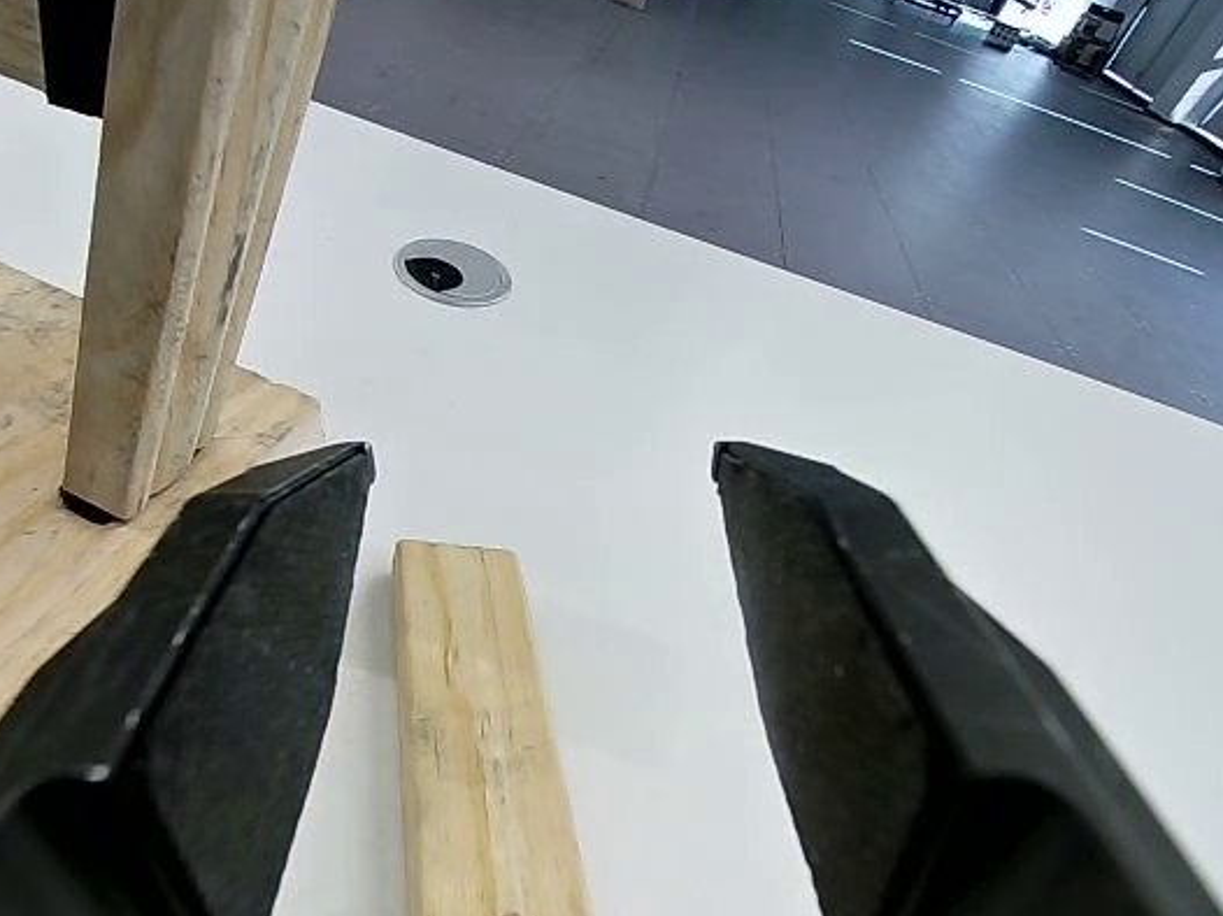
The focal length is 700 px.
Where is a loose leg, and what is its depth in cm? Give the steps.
Pixel: (477, 728)
Edges: (401, 740), (552, 734)
Apparent span = √((552 − 401)² + (740 − 734)²) = 151 px
True span ≈ 3.5 cm
Depth = focal length × true span / apparent span = 700 × 3.5 / 151 = 16.2 cm
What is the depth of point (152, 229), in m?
0.13
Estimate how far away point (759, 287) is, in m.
0.42
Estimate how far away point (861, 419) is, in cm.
34.7
